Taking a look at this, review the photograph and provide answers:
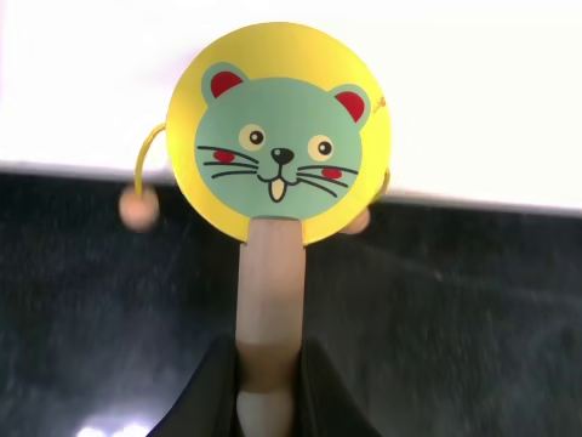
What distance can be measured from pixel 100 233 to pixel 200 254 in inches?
2.26

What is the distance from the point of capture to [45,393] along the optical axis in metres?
0.195

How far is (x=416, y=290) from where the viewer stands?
25.4 cm

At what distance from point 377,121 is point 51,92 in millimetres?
114

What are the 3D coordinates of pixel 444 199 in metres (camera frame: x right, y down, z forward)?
(0.064, -0.008, 0.170)

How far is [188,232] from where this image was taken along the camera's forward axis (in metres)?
0.228

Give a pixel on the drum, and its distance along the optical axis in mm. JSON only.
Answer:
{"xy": [279, 153], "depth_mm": 94}

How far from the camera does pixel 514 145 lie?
0.181 m

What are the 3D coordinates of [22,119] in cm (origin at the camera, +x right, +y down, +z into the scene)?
(-9.3, -3.4, 13.1)

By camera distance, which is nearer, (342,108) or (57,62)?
(342,108)

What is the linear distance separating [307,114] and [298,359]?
58 mm

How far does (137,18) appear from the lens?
0.489ft

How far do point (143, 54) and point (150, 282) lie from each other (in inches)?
4.86

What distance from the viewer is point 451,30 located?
0.184 meters

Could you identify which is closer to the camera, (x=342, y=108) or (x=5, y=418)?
(x=342, y=108)

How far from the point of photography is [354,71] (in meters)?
0.098

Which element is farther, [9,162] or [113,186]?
[113,186]

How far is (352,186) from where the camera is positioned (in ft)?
0.320
